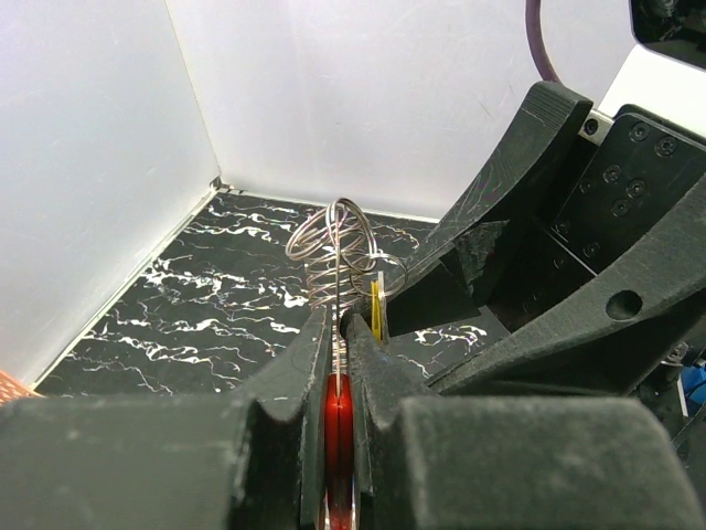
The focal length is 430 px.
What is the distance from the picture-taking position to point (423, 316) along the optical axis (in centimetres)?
17.9

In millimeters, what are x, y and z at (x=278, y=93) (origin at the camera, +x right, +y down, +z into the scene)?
(-116, -305, 754)

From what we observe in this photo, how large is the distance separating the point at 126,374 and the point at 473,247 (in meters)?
0.578

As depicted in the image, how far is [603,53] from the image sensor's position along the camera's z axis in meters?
0.541

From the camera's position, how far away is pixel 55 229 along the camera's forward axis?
0.625 meters

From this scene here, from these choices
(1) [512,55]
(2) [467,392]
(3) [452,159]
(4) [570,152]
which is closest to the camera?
(2) [467,392]

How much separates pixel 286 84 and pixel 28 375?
596mm

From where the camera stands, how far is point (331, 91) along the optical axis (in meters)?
0.714

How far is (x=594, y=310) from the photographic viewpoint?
0.124 m

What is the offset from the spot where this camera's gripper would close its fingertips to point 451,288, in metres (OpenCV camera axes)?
(0.045, -0.010, 0.027)

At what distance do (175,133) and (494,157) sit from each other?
777 mm

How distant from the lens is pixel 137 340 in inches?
25.19

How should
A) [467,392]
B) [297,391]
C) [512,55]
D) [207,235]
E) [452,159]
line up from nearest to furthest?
[297,391] → [467,392] → [512,55] → [452,159] → [207,235]

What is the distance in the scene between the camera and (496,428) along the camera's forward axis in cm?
3.2

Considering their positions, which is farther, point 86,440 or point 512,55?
point 512,55

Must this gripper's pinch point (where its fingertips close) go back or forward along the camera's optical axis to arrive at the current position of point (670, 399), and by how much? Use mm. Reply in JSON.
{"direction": "forward", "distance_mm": 343}

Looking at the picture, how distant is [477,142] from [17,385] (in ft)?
2.285

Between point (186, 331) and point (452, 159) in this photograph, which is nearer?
point (186, 331)

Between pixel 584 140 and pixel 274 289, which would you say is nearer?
pixel 584 140

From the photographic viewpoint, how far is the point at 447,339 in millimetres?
589

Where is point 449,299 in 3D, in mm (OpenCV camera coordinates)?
(44, 13, 181)

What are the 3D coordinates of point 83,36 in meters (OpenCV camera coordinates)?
(-0.374, -0.330, 0.611)

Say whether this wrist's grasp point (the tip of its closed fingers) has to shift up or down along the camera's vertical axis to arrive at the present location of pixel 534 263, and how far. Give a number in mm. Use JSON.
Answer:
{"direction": "up", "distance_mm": 21}

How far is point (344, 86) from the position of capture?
0.699 metres

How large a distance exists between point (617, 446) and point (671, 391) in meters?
0.605

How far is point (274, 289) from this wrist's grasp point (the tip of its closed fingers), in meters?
0.550

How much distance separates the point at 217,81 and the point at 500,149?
75.0cm
